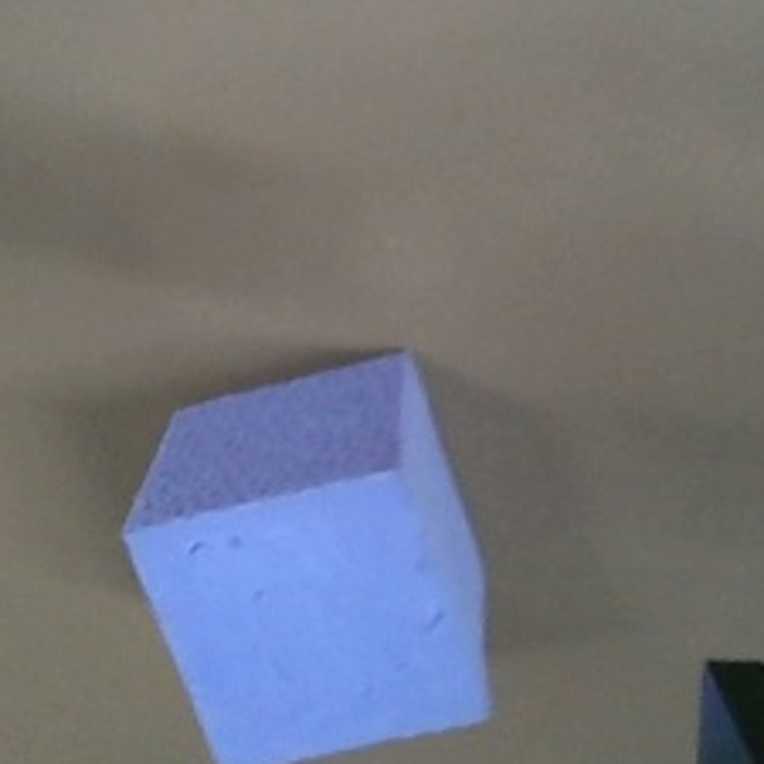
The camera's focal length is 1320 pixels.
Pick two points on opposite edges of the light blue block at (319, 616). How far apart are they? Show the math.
True size ≈ 8.1 cm
Edge pixels: (262, 388), (352, 747)
Size in the image = sqrt((352 - 262)^2 + (747 - 388)^2) = 370 px
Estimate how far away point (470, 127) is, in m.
0.284
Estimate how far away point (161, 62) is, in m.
0.279
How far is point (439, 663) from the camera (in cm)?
26.7
